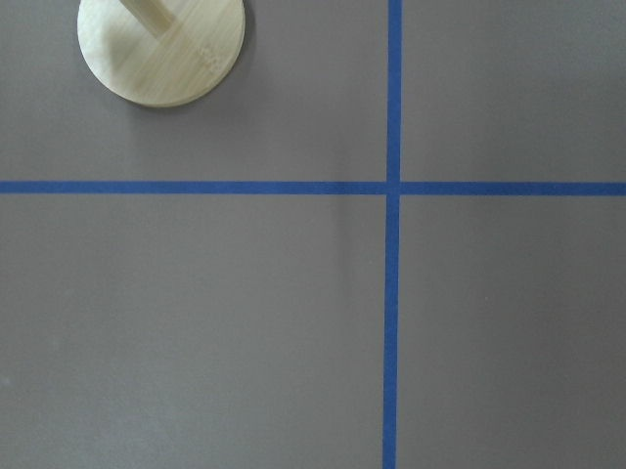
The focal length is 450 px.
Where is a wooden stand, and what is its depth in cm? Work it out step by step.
Location: (159, 53)
Edges: (82, 53), (238, 53)
Span in the image = 238 − 82 = 156 px
Real span ≈ 11.8 cm
Distance from the camera = focal length × real span ÷ span in the image = 450 × 11.8 ÷ 156 = 34.0 cm
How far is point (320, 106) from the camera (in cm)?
34.2
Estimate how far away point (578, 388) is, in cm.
33.1
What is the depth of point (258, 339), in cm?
34.6
